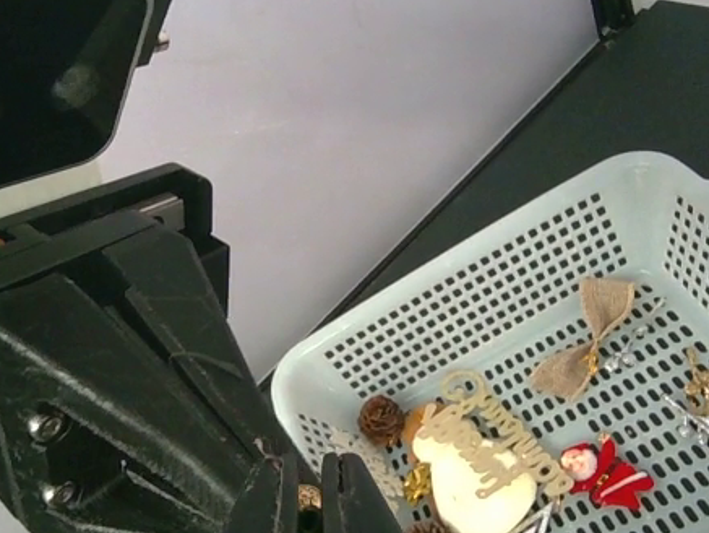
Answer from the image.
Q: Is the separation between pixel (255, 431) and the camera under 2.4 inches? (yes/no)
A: No.
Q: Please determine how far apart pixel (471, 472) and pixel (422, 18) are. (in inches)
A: 16.4 inches
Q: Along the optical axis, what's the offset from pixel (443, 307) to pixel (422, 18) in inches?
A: Roughly 3.8 inches farther from the camera.
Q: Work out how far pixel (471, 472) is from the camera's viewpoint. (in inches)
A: Pixel (471, 472) sits about 18.9 inches away.
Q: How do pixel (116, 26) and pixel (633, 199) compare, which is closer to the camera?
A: Going with pixel (116, 26).
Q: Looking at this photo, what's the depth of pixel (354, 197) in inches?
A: Roughly 26.7 inches.
